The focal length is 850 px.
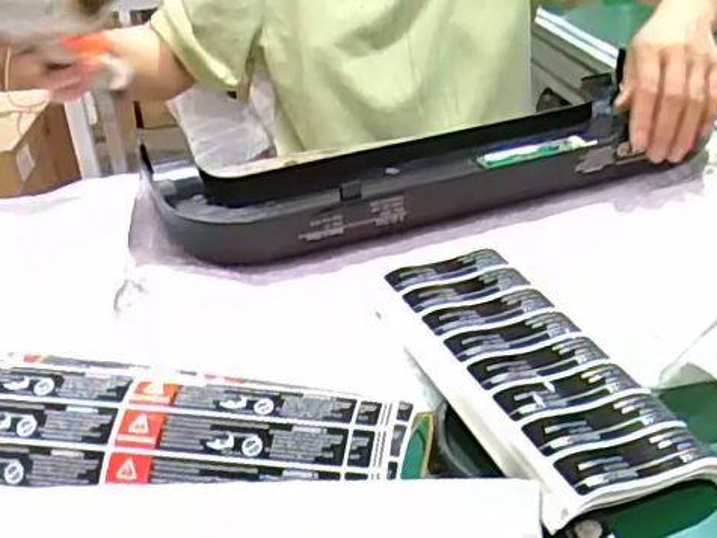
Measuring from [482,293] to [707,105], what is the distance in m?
0.267

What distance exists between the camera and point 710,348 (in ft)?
1.577

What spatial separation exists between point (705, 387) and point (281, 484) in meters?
0.232

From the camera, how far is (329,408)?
44.0 centimetres

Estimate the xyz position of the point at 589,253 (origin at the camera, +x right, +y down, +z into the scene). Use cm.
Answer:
(16.4, -1.1, 59.8)

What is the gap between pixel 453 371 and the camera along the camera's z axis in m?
0.465

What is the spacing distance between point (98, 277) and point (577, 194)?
368 millimetres

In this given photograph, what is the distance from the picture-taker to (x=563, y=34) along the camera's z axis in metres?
1.065

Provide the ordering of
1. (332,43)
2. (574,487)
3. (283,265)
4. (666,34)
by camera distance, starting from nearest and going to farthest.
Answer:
1. (574,487)
2. (283,265)
3. (666,34)
4. (332,43)

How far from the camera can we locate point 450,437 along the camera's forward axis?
0.452 meters

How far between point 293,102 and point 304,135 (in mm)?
44

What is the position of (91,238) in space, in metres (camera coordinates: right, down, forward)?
(-0.205, -0.024, 0.660)

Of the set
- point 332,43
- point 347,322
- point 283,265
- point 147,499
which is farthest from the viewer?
point 332,43

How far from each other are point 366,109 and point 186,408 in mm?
591

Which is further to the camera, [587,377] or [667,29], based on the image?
[667,29]

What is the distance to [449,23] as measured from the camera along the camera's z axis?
917 mm

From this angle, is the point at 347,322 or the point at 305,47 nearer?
the point at 347,322

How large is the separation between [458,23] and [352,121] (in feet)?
0.536

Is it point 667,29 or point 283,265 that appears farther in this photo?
point 667,29

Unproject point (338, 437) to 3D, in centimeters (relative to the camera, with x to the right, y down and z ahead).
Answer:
(-1.0, 8.4, 42.5)

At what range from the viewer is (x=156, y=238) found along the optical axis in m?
0.660

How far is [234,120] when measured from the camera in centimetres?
238.5

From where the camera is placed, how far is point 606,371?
1.488ft
